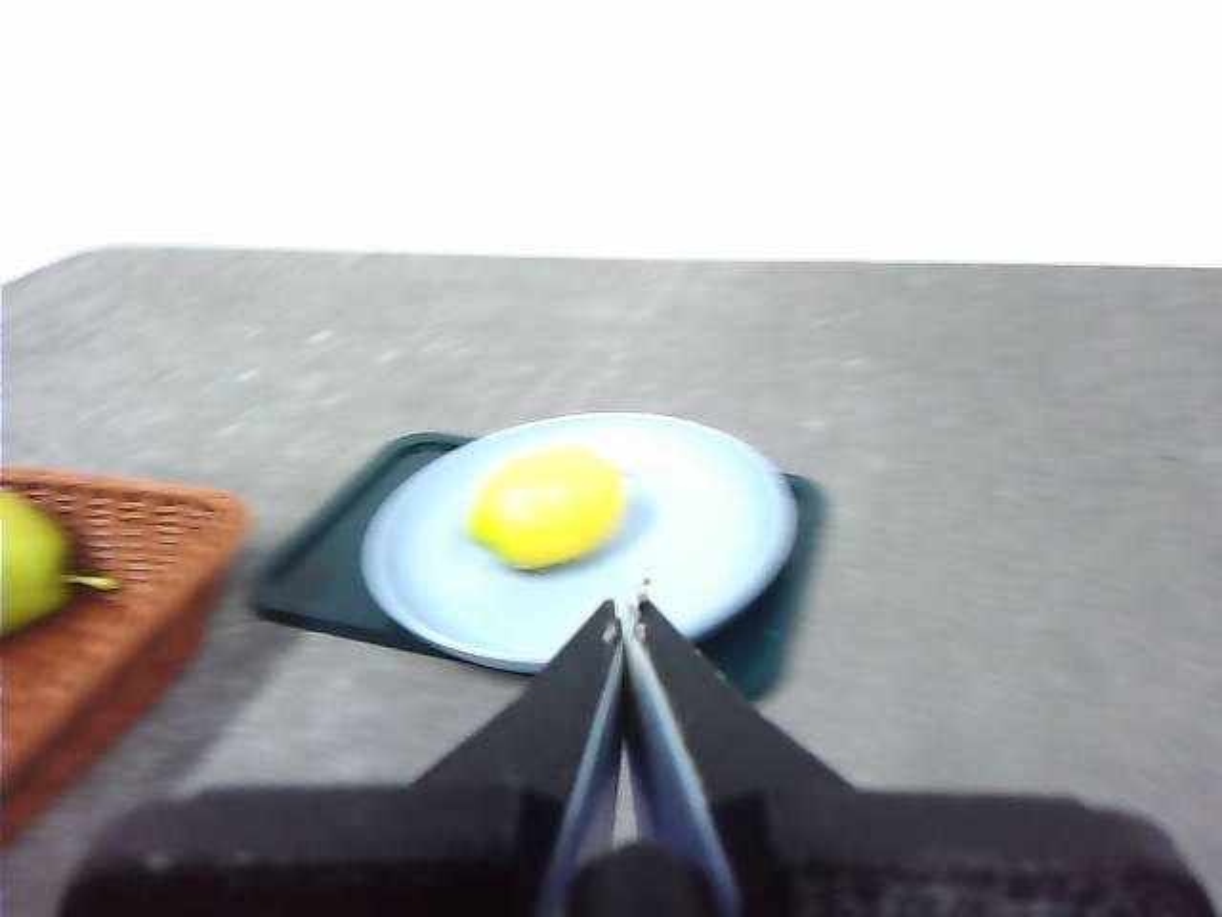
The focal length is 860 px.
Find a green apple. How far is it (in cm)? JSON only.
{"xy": [35, 549], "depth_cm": 38.0}
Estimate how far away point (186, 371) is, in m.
0.66
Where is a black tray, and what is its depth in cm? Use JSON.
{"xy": [312, 583], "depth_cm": 42.1}
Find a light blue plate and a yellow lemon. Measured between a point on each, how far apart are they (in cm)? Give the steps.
Light blue plate: pixel (707, 533), depth: about 42.0 cm
Yellow lemon: pixel (548, 505), depth: about 38.0 cm
Offset in the image plane: about 7.6 cm
Depth offset = 42.0 - 38.0 = 4.0 cm
Straight-line distance = sqrt(offset in the image plane^2 + depth offset^2) = sqrt(7.6^2 + 4.0^2) = 8.6 cm
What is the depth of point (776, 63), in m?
0.67
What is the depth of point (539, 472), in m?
0.39
